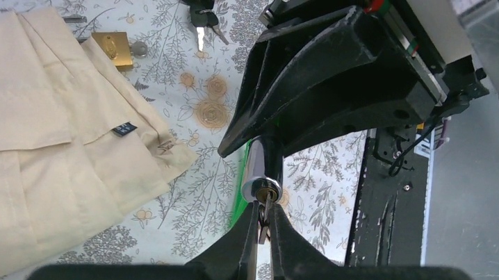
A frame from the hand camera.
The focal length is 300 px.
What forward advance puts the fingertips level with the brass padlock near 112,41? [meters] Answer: about 0.267 m
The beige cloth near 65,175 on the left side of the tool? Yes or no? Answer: yes
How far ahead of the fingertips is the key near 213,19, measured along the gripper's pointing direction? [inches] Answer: about 13.7 in
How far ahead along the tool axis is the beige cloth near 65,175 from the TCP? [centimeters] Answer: about 8.7 cm
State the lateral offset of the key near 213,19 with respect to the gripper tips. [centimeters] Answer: left 7.7 cm
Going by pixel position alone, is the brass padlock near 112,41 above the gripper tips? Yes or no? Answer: yes
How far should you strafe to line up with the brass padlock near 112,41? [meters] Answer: left 0.187 m
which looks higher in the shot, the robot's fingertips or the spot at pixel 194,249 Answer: the robot's fingertips
